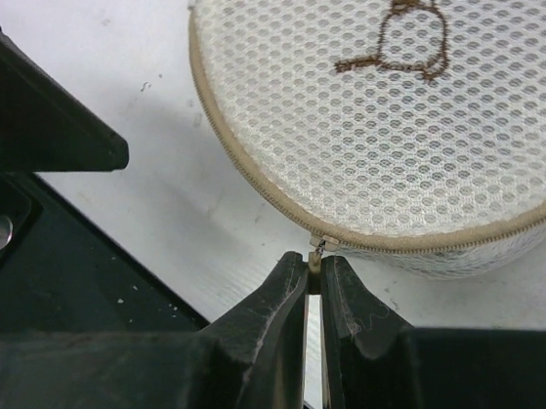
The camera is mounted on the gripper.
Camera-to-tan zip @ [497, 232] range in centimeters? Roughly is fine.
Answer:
12
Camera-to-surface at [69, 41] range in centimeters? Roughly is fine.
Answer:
40
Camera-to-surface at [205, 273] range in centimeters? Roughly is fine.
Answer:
29
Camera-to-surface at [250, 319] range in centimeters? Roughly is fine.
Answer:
9
